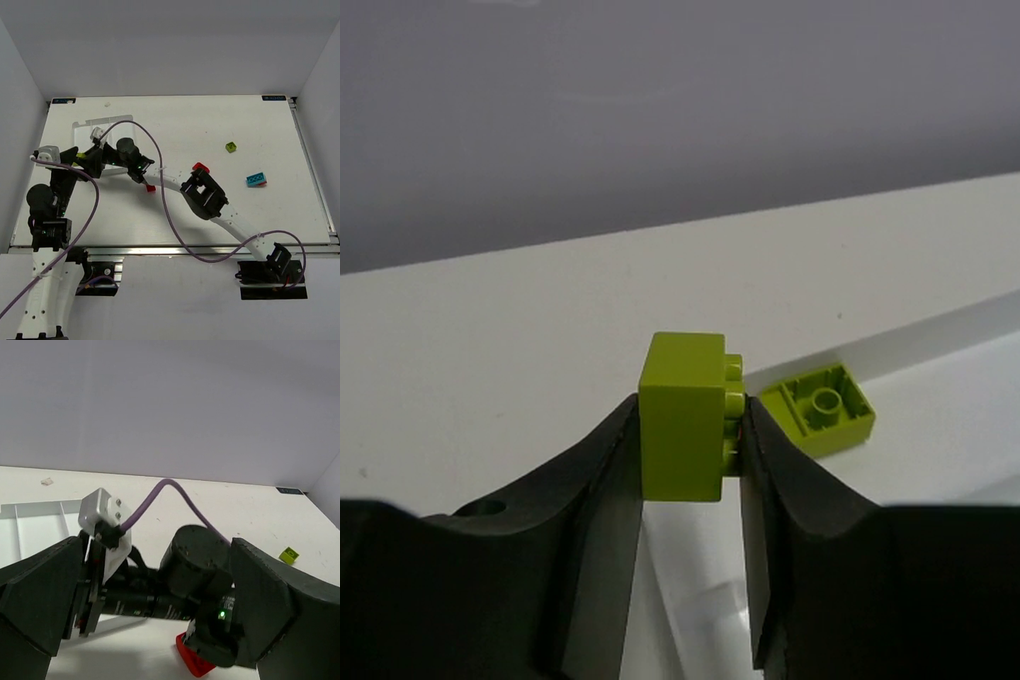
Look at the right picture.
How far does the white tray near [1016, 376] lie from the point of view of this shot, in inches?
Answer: 10.4 inches
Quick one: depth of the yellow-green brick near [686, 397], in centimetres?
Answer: 12.3 centimetres
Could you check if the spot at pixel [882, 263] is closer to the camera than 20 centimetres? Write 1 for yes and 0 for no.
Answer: 0
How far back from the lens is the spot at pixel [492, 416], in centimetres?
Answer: 28.3 centimetres
